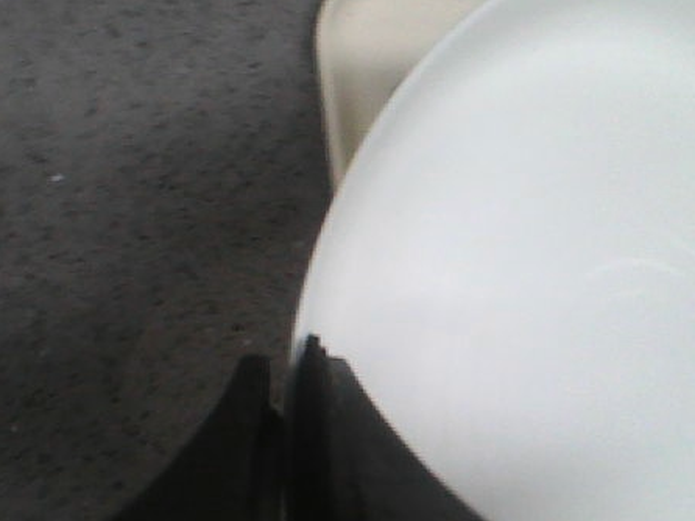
Measured in 3D, the distance from the spot at (525, 376) to the spot at (575, 281) is 2.3cm.
Looking through the camera, the spot at (525, 376) is about 15.9cm away.
The z-distance from the camera to the spot at (656, 460) is 17.0cm.
The spot at (656, 460) and the spot at (218, 423) are 11.1cm apart.
The spot at (564, 340) has a depth from the camera of 16.2cm.
